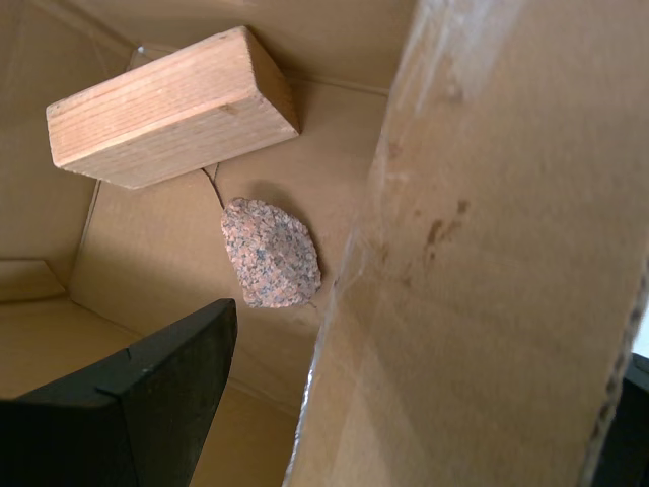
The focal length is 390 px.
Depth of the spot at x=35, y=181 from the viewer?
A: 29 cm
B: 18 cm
A
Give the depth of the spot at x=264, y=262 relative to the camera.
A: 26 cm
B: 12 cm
A
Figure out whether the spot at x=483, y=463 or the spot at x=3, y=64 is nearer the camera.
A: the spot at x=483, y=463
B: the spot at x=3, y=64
A
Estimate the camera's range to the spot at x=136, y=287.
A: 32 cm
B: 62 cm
A
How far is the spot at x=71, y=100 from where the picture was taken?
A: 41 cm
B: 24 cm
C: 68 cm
B
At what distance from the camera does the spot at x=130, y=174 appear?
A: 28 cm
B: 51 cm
A
